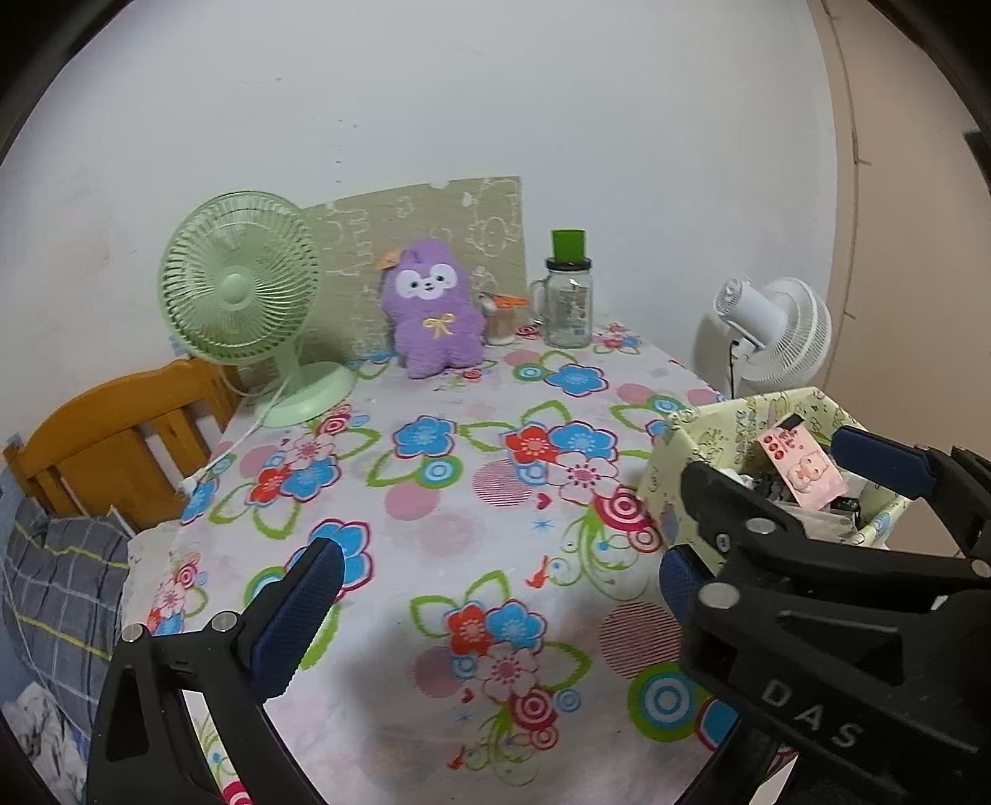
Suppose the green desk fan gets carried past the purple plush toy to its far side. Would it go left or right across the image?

Right

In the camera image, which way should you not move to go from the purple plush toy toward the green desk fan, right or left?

Right

